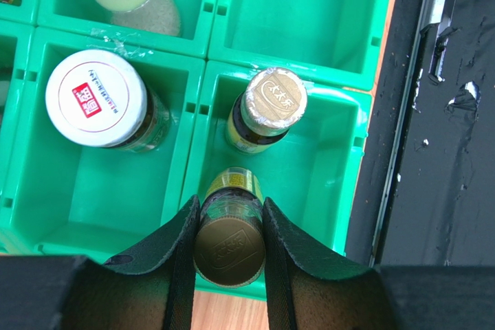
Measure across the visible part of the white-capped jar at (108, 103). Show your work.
Physical size ~ 6.0 cm
Endpoints: (103, 147), (114, 53)
Size in pixels = sqrt((114 - 103)**2 + (147 - 53)**2) = 95 px
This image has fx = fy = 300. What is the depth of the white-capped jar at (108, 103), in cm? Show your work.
Depth = focal length * physical size / size in pixels = 300 * 6.0 / 95 = 18.9 cm
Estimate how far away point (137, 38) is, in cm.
20.5
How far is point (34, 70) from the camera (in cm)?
20.4
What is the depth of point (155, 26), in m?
0.241
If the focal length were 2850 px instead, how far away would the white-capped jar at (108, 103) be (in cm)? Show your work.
Depth = focal length * physical size / size in pixels = 2850 * 6.0 / 95 = 180.0 cm
